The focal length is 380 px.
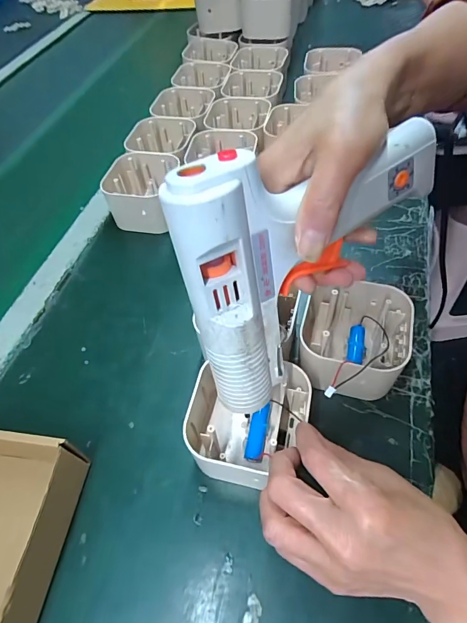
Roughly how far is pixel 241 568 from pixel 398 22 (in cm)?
110.6

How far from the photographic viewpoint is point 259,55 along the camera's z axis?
0.648 metres

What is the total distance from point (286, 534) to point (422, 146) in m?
0.233

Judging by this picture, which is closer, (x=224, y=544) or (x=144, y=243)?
(x=224, y=544)

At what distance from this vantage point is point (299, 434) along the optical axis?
26.0cm

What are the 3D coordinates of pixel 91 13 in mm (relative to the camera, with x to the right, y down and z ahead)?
(-370, -779, 1001)

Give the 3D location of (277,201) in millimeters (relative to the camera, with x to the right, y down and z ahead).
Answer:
(22, -56, 195)

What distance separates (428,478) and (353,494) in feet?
0.442

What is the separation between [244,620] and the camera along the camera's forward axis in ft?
0.847

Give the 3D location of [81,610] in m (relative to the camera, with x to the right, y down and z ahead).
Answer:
(-0.107, 0.210, 0.266)

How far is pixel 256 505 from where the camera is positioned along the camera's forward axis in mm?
300

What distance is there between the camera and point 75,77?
0.905 meters

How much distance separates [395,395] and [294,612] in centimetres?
18.6

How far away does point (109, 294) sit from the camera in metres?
0.437

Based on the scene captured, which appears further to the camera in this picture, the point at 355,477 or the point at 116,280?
the point at 116,280

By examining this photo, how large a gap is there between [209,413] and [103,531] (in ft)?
0.402

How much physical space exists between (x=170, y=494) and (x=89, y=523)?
0.066 m

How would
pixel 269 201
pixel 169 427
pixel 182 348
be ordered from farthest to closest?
pixel 182 348
pixel 169 427
pixel 269 201

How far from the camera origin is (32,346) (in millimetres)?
405

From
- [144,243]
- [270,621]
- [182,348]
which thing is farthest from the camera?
[144,243]

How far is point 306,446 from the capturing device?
236 mm

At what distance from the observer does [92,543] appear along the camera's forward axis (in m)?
0.291
